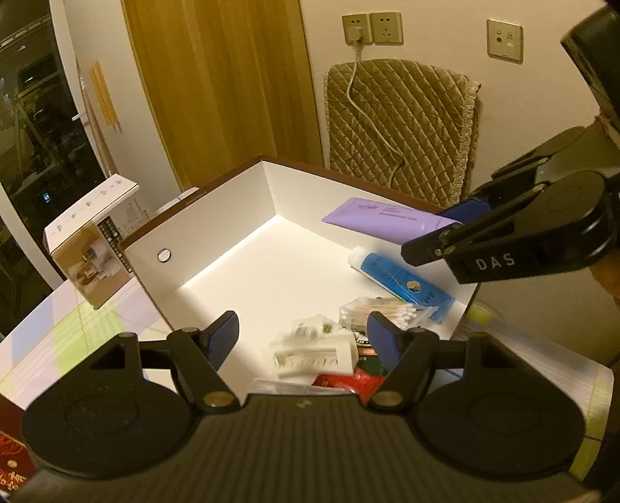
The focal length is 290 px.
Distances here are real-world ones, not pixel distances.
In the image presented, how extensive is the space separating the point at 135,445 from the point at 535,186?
17.5 centimetres

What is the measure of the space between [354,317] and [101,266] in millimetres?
384

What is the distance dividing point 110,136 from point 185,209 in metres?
0.885

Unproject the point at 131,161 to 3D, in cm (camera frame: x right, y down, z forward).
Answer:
(-58.1, -28.8, 82.2)

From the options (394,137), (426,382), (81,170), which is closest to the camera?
(426,382)

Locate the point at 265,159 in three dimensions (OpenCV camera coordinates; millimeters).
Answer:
(-59, -130, 419)

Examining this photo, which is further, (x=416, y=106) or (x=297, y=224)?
(x=416, y=106)

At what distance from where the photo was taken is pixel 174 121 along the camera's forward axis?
1.769ft

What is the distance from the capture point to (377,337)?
124 mm

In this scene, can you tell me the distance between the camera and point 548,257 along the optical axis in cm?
7.9

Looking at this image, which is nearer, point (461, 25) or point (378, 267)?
point (378, 267)

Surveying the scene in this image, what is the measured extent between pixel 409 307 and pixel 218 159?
1.889 feet

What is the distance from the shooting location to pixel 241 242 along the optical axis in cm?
45.1

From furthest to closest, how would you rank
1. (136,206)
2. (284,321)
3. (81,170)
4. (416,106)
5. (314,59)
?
(81,170)
(314,59)
(416,106)
(136,206)
(284,321)

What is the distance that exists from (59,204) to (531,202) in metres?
1.895

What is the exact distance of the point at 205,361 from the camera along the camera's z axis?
0.251 feet

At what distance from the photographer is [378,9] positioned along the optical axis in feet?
1.712

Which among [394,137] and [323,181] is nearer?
[323,181]

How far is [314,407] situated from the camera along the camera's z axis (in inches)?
2.27

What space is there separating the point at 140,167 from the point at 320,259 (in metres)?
0.707

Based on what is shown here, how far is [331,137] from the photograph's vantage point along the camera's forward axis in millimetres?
796

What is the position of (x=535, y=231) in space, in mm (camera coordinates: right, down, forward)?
(84, -6, 81)

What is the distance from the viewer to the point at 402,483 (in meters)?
0.035
